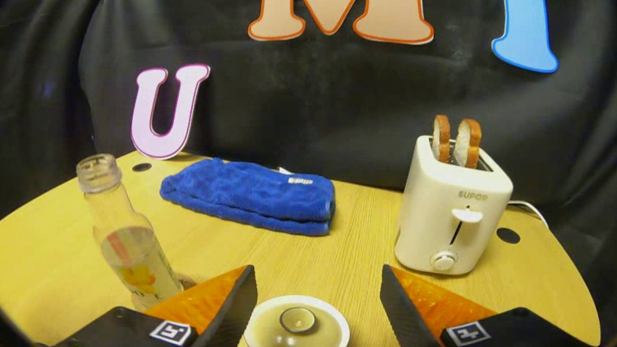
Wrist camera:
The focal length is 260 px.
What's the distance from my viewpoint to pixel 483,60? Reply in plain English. The estimated depth of pixel 483,60 from the camera is 14.3 in.
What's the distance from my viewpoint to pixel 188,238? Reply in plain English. The estimated depth of pixel 188,238 from the camera is 14.5 in.
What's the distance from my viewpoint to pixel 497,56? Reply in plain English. The estimated depth of pixel 497,56 from the camera is 13.5 in.
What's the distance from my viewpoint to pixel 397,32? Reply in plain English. The estimated depth of pixel 397,32 from the camera is 16.0 in.
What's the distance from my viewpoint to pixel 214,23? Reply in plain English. The estimated depth of pixel 214,23 from the camera is 19.7 in.
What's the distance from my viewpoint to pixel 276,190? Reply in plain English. The estimated depth of pixel 276,190 from the camera is 18.9 in.
